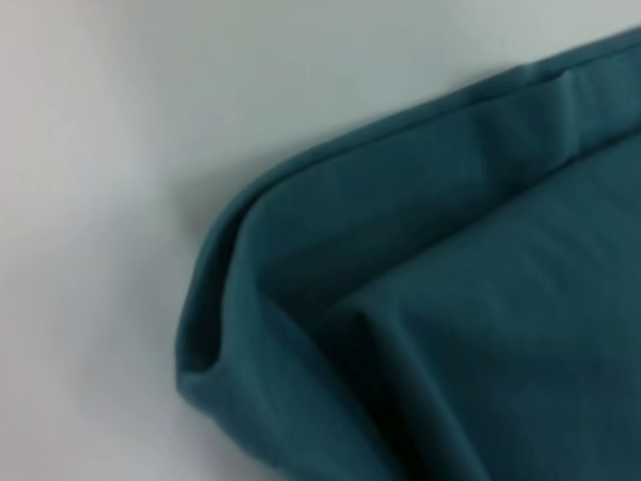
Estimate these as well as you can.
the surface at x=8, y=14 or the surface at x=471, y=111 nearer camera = the surface at x=8, y=14
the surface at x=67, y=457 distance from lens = 0.168 m
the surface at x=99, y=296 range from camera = 0.178 m
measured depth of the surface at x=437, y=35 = 0.238 m
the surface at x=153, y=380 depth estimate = 0.179 m
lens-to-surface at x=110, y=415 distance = 0.174 m
